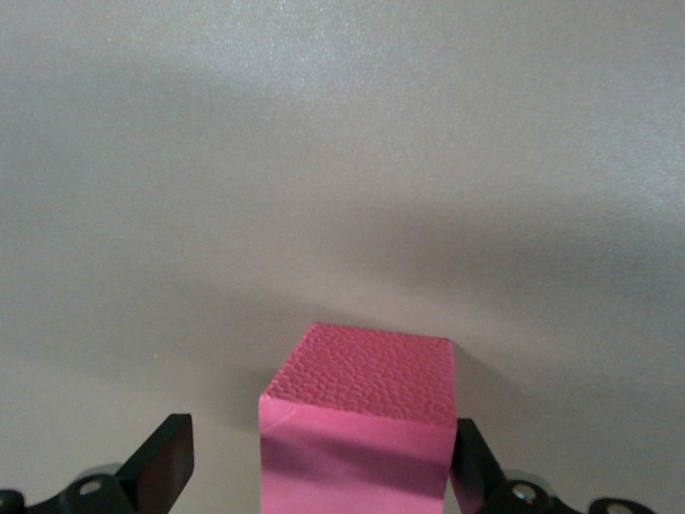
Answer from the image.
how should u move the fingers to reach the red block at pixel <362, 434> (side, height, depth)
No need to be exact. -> Right by 1 cm, up by 2 cm, back by 3 cm
